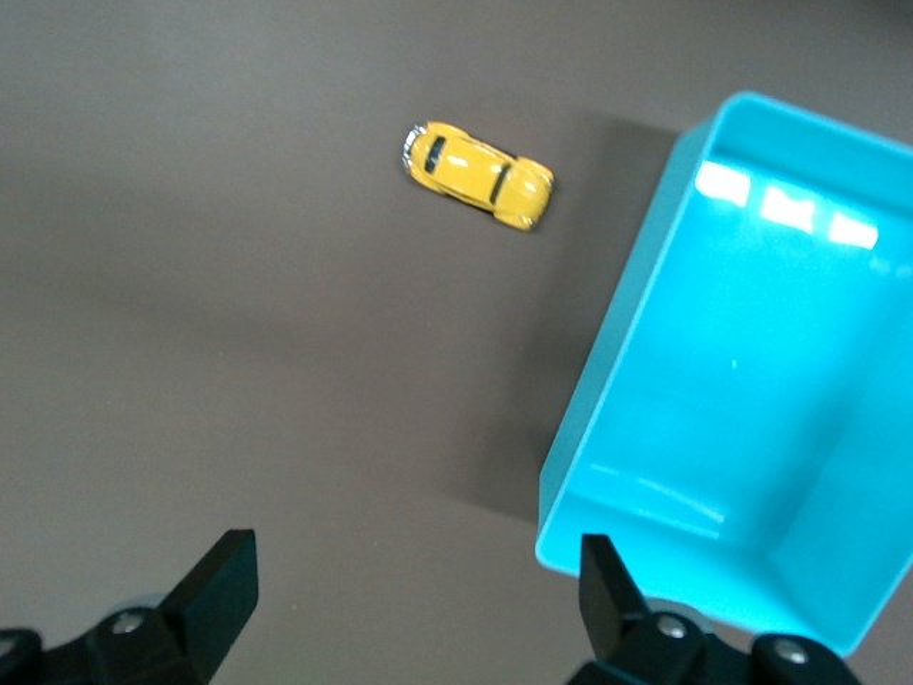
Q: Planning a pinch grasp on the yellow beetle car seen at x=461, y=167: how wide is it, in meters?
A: Roughly 0.042 meters
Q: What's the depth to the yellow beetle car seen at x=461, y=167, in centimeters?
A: Roughly 38.9 centimeters
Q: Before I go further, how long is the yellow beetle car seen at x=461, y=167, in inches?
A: Roughly 4.5 inches
